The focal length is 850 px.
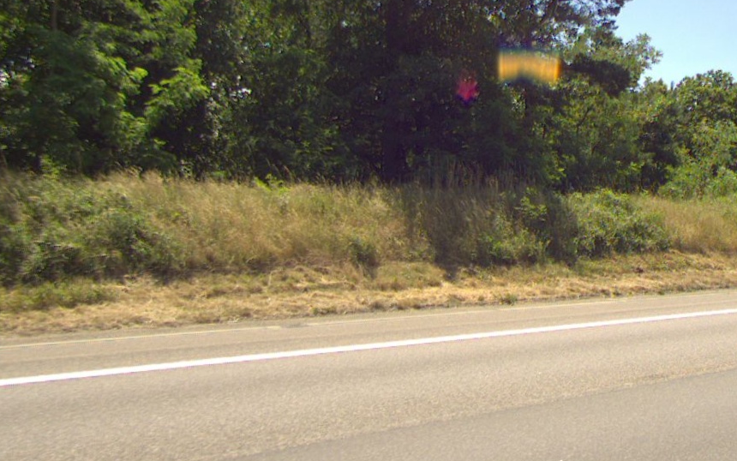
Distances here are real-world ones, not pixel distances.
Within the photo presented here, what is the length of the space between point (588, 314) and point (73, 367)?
28.4ft

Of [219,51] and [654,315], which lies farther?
[219,51]

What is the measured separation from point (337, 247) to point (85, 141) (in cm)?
1024

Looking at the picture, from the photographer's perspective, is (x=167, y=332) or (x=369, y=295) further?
(x=369, y=295)

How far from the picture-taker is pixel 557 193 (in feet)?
78.7

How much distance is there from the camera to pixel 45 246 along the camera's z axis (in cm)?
1483

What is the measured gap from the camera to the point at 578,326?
12.7m

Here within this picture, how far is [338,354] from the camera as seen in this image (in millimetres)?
10146

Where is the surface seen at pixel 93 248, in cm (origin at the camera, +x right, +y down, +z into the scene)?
(-463, 31, 1511)

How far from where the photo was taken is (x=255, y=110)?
2896 cm

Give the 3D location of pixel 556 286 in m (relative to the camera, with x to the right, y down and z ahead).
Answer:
(4.19, 1.20, 18.60)

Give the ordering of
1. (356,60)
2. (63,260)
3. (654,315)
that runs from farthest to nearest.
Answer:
1. (356,60)
2. (63,260)
3. (654,315)

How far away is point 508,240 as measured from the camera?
2035 cm

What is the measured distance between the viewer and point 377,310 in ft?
50.8

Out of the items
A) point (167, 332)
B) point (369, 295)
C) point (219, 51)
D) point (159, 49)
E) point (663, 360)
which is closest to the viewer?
point (663, 360)

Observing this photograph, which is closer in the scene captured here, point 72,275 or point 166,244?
point 72,275

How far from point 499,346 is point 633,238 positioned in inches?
536

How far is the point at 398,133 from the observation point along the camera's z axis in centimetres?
2658

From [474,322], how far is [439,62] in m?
12.1

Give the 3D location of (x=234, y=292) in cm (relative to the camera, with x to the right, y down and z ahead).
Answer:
(-233, 106, 1537)

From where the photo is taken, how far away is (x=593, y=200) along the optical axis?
22755 millimetres

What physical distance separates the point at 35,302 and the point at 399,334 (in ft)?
19.0

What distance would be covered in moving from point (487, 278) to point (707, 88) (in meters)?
41.2
